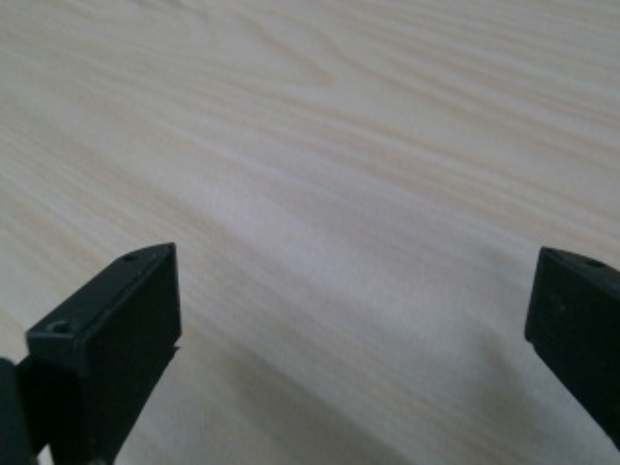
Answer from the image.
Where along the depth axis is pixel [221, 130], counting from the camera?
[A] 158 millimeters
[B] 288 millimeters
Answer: A
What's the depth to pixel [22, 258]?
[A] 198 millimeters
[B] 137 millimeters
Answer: B
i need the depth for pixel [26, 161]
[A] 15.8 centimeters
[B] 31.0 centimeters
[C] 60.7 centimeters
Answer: A
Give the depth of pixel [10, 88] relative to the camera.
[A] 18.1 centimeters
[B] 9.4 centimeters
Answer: A
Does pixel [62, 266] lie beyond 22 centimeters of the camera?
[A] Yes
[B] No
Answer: B
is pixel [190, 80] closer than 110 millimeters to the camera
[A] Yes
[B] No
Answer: B
